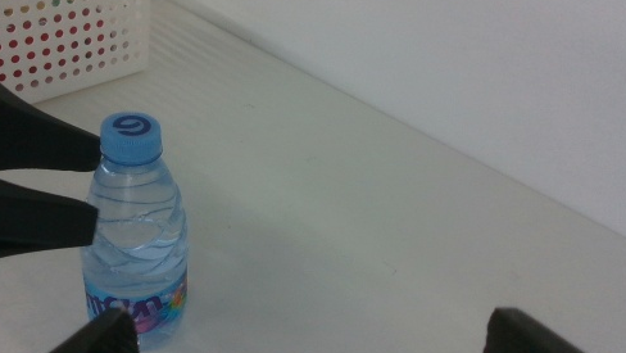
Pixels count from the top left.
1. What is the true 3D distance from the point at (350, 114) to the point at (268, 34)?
177 mm
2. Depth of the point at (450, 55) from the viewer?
620 mm
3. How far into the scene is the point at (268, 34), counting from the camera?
777 mm
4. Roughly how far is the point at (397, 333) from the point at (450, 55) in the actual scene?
312 mm
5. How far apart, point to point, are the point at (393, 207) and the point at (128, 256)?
307 mm
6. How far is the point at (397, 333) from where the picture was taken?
444 mm
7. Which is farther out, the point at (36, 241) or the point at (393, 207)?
The point at (393, 207)
